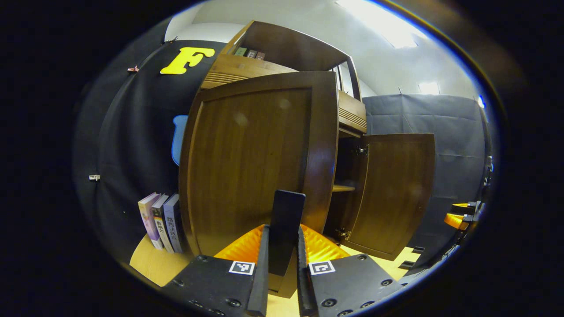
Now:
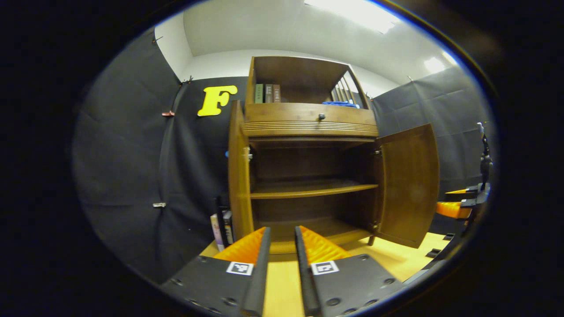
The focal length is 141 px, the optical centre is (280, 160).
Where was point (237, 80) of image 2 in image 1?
[217, 45]
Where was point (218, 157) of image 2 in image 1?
[165, 123]
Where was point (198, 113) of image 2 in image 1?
[161, 71]
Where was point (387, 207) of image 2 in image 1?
[362, 215]
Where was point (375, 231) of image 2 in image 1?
[343, 239]
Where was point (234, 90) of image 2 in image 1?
[210, 53]
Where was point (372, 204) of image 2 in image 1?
[343, 209]
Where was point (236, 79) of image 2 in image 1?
[218, 43]
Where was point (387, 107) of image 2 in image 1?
hidden
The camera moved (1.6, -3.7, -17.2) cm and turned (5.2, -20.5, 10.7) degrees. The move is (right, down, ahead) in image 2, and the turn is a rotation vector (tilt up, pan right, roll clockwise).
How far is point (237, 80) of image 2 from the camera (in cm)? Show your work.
Same point in image 1: (217, 45)
Lens distortion: too large to triangulate
Depth ~ 102.6 cm
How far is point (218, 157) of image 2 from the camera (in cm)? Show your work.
Same point in image 1: (165, 123)
Lens distortion: too large to triangulate
Depth ~ 88.2 cm
